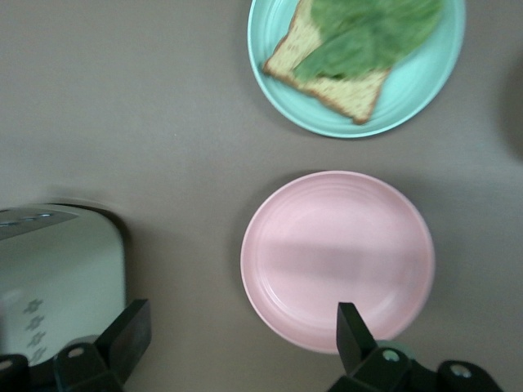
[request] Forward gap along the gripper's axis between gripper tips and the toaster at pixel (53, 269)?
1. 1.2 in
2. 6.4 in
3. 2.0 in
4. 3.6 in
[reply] 4
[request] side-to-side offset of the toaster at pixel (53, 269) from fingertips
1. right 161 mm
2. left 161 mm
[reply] 2
